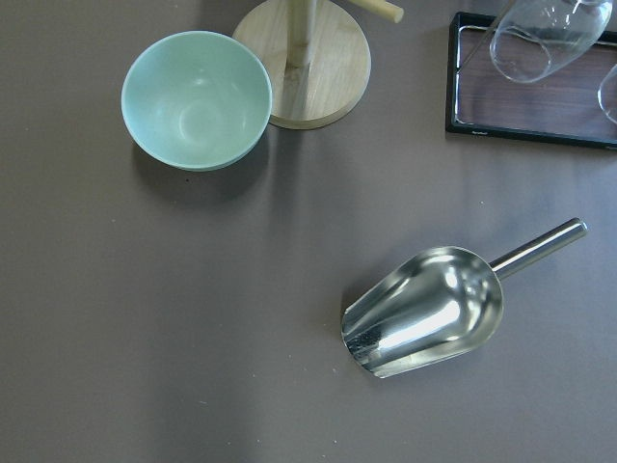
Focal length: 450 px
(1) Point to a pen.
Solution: can't see any pen
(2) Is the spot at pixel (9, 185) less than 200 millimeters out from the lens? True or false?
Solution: false
